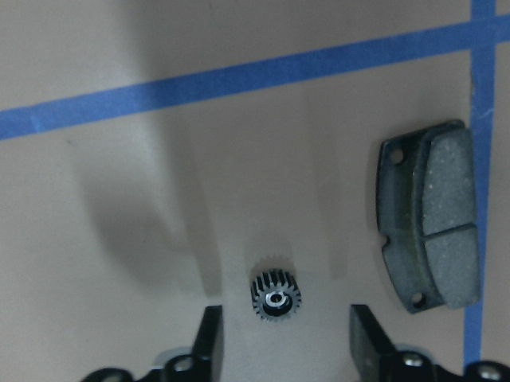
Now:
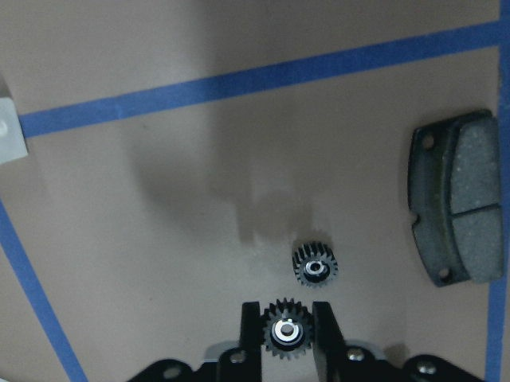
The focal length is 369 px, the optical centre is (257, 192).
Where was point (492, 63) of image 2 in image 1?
[463, 69]
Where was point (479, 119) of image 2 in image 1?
[451, 131]
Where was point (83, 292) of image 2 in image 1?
[3, 337]
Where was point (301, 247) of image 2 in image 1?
[260, 275]
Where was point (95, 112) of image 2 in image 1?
[5, 125]
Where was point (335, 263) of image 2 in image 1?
[298, 293]
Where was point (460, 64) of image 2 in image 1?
[430, 70]
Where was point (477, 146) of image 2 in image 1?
[450, 161]
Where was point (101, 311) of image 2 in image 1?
[27, 358]
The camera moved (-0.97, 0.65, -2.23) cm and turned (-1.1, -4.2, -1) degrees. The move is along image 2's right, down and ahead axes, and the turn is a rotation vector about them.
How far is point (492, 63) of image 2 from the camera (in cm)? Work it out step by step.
Same point in image 1: (463, 69)
Lens distortion: small
Without the rotation = (463, 69) rotated by (1.1, 4.2, 1) degrees = (504, 59)
Parallax in x = 504 - 492 = 12 px
Pixels from centre = 504 - 257 = 247 px
Depth = (focal length * move right - pixels from centre * move ahead) / parallax = (369 * (-0.97) - 247 * (-2.23)) / 12 = (-357.93 - (-550.81)) / 12 = 192.88 / 12 = 16.1 cm
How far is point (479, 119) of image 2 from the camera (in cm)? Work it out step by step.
Same point in image 1: (451, 131)
Lens distortion: small
Without the rotation = (451, 131) rotated by (1.1, 4.2, 1) degrees = (489, 125)
Parallax in x = 489 - 479 = 10 px
Pixels from centre = 489 - 257 = 232 px
Depth = (focal length * move right - pixels from centre * move ahead) / parallax = (369 * (-0.97) - 232 * (-2.23)) / 10 = (-357.93 - (-517.36)) / 10 = 159.43 / 10 = 15.9 cm
